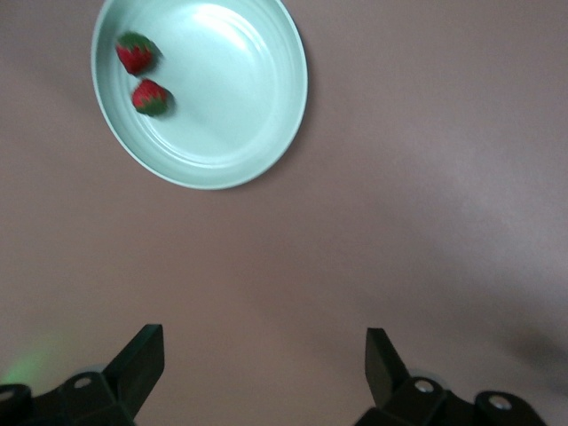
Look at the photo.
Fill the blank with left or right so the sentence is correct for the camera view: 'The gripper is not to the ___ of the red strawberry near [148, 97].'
Left.

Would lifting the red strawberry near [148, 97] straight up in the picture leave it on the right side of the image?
No.

